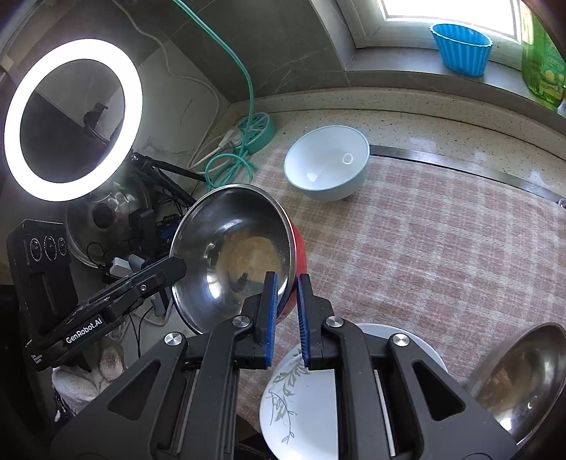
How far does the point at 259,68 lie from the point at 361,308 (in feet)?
1.593

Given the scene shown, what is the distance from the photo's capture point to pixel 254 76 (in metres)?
0.417

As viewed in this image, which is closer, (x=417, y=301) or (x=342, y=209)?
(x=417, y=301)

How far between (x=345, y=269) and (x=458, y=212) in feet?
0.523

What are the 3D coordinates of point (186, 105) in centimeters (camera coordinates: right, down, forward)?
(-24.5, -29.6, 45.3)

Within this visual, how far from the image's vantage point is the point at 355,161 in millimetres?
256

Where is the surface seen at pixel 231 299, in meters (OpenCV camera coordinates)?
(-0.043, 0.063, 0.169)

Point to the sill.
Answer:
(406, 62)

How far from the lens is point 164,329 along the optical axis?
0.392 m

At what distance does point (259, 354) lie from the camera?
66 mm

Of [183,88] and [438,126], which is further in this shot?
[183,88]

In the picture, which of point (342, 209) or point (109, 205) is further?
point (109, 205)

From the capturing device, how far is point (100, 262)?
0.396m

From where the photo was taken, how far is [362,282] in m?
0.229

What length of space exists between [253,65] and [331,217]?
376 millimetres

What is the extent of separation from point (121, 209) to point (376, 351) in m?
0.655

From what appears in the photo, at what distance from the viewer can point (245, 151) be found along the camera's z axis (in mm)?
456

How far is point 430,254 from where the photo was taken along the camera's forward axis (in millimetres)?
202
